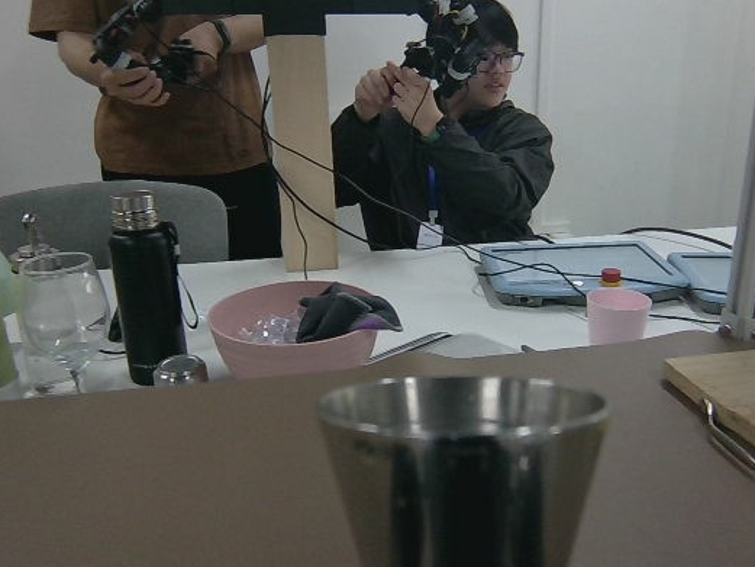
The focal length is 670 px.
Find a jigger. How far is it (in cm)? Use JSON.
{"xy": [462, 472], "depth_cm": 9.2}
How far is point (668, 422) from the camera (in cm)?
52.1
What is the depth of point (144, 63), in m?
1.250
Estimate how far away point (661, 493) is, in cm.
44.2
